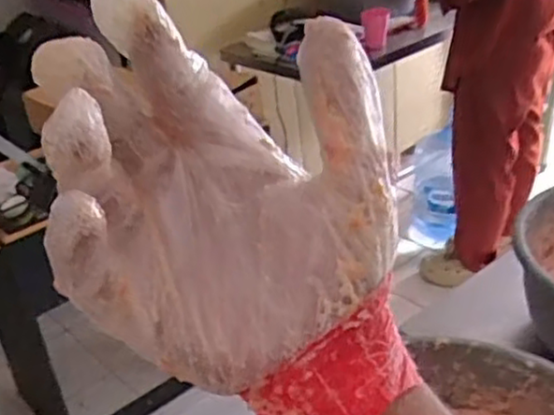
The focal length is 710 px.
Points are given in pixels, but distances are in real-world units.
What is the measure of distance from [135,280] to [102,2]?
97 mm

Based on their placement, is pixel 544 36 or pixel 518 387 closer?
pixel 518 387

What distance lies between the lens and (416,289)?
2343 mm

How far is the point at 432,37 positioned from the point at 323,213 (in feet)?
6.529

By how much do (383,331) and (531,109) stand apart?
2209mm

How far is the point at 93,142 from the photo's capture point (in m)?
0.212

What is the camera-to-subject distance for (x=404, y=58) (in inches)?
85.20

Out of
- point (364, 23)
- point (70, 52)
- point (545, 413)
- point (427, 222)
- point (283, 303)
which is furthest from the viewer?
point (427, 222)

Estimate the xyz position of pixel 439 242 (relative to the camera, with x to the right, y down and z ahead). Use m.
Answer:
(0.603, 0.136, 2.711)

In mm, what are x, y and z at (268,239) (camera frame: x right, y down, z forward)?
(-3, 12, 253)

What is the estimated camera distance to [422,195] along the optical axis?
101.40 inches

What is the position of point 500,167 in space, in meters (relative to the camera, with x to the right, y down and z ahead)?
(0.715, -0.122, 2.380)

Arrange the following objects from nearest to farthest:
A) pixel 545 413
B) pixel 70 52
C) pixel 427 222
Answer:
pixel 70 52, pixel 545 413, pixel 427 222

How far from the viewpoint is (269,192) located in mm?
265

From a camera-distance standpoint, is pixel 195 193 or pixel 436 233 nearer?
pixel 195 193

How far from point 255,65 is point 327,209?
1.875 meters

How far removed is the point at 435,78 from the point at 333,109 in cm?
215.8

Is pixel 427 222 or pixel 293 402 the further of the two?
pixel 427 222

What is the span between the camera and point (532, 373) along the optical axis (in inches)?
30.41

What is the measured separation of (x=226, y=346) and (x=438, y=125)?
262.0cm

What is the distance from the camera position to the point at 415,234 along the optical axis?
8.808 ft

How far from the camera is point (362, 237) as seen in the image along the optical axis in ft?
0.833

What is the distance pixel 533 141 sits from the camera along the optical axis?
232.9cm
